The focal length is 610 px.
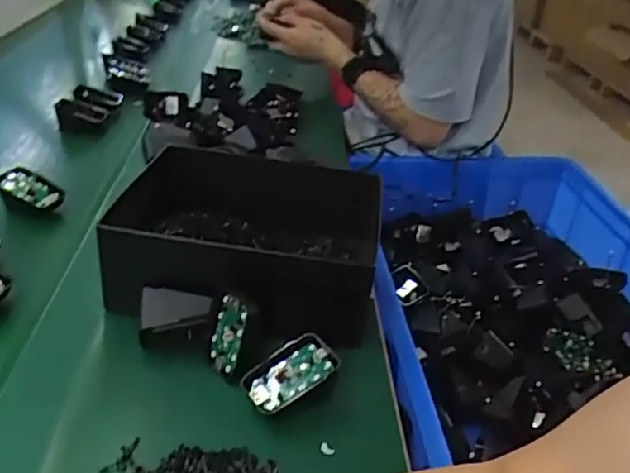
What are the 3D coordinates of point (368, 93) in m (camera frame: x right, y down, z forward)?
(0.082, -0.221, 0.936)

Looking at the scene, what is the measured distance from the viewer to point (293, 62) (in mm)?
1073

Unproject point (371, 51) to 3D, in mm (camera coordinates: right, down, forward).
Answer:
(88, -289, 945)

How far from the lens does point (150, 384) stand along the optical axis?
18.33 inches

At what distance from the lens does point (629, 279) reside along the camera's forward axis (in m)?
0.770

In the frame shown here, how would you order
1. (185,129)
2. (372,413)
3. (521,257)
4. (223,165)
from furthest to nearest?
(521,257)
(185,129)
(223,165)
(372,413)

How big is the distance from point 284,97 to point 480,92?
0.300 m

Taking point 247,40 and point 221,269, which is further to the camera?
point 247,40

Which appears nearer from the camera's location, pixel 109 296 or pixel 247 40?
pixel 109 296

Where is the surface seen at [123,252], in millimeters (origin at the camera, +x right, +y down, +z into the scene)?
(-157, 13, 497)

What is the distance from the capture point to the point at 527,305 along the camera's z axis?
749 millimetres

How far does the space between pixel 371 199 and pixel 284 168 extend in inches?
3.84

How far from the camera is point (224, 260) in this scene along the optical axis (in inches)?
19.27

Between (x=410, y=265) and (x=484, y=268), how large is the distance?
10.2 cm

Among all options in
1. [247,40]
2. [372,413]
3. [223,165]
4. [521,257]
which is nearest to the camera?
[372,413]

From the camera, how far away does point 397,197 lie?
80.6 cm

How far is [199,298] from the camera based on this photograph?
0.496 metres

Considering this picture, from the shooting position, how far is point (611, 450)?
29.6 cm

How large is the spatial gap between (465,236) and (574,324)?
20.3 cm

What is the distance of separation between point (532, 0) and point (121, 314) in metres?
2.248

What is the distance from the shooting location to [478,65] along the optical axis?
0.824 meters

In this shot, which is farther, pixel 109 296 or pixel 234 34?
pixel 234 34
